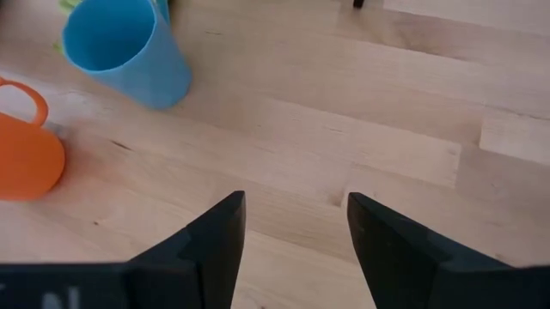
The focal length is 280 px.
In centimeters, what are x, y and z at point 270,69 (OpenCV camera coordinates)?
(-0.6, -10.1, 32.7)

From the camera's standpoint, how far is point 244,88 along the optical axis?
325mm

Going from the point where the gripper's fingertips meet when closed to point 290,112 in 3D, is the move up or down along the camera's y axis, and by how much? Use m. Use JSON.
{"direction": "up", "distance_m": 0.066}

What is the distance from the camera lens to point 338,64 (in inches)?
12.52

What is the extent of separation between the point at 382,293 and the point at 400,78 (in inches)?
10.93

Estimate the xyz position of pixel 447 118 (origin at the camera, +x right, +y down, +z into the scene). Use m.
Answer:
(0.180, -0.038, 0.290)

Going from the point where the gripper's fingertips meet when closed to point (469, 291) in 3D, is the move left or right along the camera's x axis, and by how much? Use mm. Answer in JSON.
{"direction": "right", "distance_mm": 25}

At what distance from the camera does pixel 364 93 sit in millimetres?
306

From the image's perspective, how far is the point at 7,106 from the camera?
14.04 inches

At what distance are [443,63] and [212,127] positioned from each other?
10.45 inches

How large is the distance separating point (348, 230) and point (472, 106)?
184mm

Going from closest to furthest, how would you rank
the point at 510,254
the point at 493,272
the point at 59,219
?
1. the point at 493,272
2. the point at 510,254
3. the point at 59,219

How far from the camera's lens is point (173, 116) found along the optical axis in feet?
1.074

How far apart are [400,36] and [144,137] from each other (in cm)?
31.7

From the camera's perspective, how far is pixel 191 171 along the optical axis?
309 mm

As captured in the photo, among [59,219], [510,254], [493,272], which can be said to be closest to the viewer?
[493,272]

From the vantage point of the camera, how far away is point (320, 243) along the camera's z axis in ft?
0.909

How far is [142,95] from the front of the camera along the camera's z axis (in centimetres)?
28.8

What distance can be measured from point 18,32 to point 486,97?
0.594m

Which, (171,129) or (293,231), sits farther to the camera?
(171,129)

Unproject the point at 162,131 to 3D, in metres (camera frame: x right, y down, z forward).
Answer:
(-0.132, -0.027, 0.324)

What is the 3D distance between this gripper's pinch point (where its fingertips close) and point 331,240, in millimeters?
186

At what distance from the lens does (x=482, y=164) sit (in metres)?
0.276

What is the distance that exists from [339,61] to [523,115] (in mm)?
195

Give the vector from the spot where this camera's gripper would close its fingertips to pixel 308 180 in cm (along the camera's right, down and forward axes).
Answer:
(2.3, 0.8, 18.3)

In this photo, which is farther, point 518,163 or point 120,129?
point 120,129

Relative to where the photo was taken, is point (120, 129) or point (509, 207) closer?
point (509, 207)
